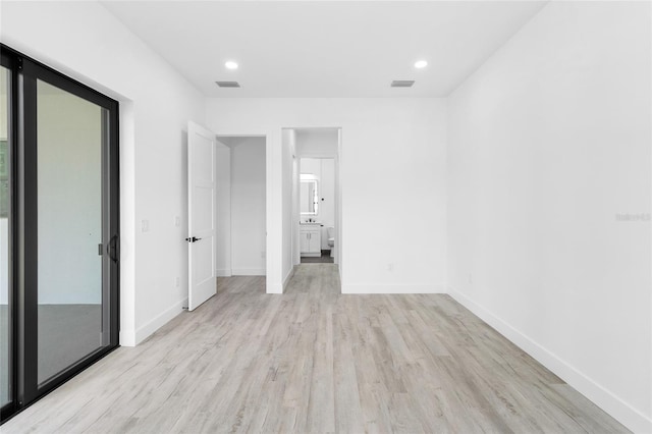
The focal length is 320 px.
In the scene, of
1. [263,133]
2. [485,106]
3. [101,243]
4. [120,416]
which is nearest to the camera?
[120,416]

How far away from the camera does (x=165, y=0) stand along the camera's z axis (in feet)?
7.98

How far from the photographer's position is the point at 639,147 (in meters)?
1.75

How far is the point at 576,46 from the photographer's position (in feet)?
7.18

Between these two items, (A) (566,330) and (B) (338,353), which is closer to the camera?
(A) (566,330)

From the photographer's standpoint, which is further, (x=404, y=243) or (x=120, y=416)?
(x=404, y=243)

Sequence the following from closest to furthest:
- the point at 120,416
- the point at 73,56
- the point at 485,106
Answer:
1. the point at 120,416
2. the point at 73,56
3. the point at 485,106

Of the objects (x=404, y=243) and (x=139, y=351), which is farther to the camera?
(x=404, y=243)

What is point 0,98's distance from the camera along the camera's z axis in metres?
1.88

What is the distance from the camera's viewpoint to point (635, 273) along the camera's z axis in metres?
1.77

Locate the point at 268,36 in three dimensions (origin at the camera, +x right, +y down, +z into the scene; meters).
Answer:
(-0.52, -1.64, 2.92)

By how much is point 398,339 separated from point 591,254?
164 cm

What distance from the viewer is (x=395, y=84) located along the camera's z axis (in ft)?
13.3

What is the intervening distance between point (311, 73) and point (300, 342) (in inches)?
115

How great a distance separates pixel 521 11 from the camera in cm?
255

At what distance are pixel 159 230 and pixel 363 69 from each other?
2.80m

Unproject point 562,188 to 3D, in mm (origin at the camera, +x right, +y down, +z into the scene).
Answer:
(1691, -200, 2305)

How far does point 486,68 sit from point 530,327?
2.60 m

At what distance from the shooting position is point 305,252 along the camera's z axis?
26.4 feet

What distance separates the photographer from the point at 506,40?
3.01 meters

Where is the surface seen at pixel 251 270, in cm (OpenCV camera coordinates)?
(-136, 97, 585)

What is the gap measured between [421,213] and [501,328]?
1915 millimetres

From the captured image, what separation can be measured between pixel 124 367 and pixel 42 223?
1.20 m
